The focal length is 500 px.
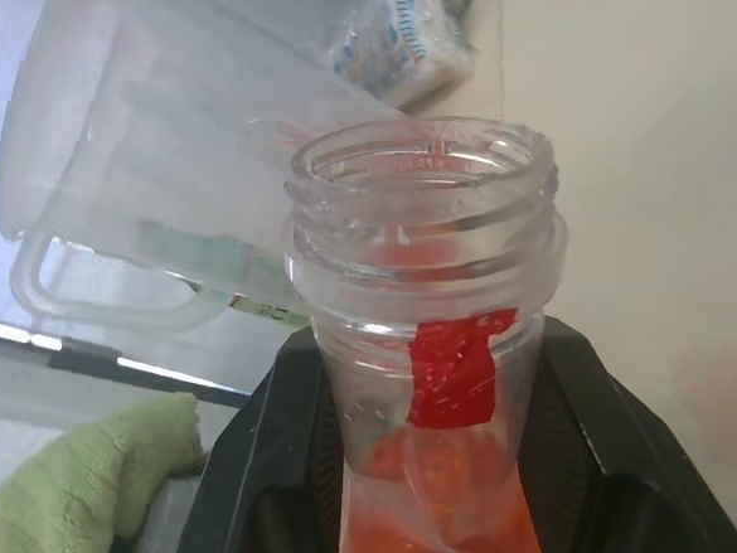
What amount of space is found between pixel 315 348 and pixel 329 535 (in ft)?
0.086

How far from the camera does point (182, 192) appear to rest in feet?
0.890

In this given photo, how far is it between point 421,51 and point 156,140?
0.241 m

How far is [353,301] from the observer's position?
0.212 feet

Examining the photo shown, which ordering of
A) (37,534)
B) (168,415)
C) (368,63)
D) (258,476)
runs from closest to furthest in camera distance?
(258,476), (37,534), (168,415), (368,63)

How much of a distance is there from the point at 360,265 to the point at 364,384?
0.058 ft

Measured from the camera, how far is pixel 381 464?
0.075 meters

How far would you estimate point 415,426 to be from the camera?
69mm

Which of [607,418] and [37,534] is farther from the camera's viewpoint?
[37,534]

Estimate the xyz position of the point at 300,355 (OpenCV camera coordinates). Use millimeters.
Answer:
(-10, 12, 75)

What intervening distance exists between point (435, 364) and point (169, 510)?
0.219 metres

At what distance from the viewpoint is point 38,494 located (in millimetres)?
217

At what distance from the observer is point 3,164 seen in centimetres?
24.7

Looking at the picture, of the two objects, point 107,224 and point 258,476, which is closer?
point 258,476

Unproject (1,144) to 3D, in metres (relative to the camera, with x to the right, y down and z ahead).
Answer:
(-0.180, -0.065, 0.242)

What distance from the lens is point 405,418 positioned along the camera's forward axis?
0.227 ft

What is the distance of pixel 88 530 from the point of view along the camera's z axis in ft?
0.687

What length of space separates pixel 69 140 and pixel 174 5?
9.5 centimetres

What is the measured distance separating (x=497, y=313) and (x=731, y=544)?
0.036 meters

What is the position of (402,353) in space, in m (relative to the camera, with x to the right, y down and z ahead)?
(0.004, 0.010, 0.065)

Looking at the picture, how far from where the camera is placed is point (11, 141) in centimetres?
24.1

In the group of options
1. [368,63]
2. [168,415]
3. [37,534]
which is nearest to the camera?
[37,534]

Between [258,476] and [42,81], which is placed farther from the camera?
[42,81]
